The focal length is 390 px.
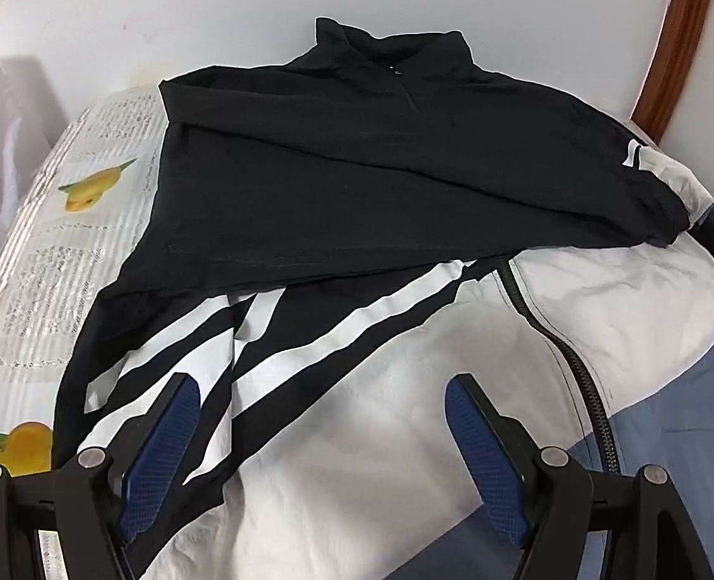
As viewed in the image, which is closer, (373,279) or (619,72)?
(373,279)

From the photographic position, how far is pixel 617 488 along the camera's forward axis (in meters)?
0.064

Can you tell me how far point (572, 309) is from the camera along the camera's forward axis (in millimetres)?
246

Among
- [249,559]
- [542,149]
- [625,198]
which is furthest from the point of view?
[542,149]

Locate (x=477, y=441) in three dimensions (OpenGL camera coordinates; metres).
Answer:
(0.031, -0.039, -0.091)

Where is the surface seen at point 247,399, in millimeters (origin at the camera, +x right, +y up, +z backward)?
(-56, -57, -189)

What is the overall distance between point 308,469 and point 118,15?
1.701 feet

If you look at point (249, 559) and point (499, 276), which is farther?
point (499, 276)

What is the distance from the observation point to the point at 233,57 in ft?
1.339

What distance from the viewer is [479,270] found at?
0.261m

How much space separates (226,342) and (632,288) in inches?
12.26

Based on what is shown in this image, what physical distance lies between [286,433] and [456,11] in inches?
20.41

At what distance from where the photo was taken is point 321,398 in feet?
0.638

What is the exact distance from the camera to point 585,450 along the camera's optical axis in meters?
0.165

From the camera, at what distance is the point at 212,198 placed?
0.277 metres

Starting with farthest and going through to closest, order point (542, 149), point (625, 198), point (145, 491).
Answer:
1. point (542, 149)
2. point (625, 198)
3. point (145, 491)

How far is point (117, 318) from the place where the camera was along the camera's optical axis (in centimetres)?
18.1

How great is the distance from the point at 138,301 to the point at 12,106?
41.2 centimetres

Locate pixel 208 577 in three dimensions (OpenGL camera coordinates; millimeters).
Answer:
(-64, -134, -132)

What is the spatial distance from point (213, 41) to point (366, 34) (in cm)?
19.4

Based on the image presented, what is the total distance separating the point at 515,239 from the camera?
284 mm

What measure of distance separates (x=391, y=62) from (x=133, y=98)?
33.1 centimetres

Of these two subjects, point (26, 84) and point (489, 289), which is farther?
point (26, 84)
